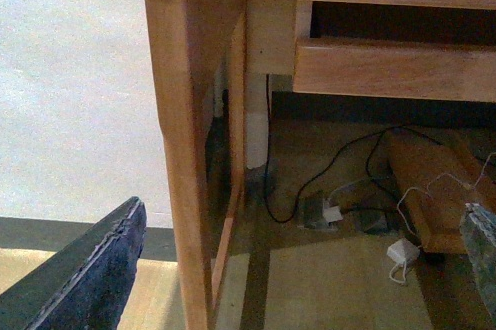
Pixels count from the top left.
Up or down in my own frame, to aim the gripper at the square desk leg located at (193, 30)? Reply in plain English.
For pointing at the square desk leg located at (193, 30), the required vertical shift in the end effector's frame is down.
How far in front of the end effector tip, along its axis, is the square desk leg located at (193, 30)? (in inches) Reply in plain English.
For the fingertips to be even with the square desk leg located at (193, 30), the arm must advance 11.5 inches.
